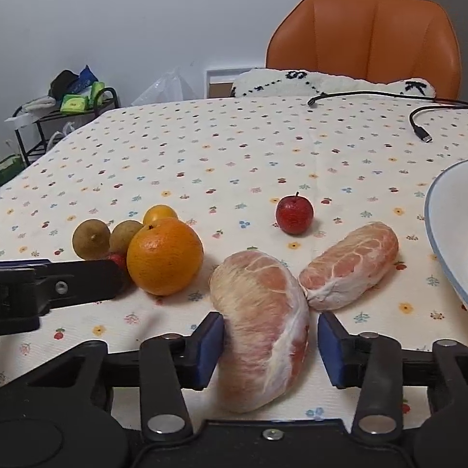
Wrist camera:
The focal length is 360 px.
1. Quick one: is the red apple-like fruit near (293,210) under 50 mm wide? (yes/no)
Yes.
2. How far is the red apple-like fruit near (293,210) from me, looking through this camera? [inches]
8.9
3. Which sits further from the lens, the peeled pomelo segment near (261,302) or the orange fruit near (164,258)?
orange fruit
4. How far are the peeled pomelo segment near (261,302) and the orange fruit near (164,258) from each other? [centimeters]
6.7
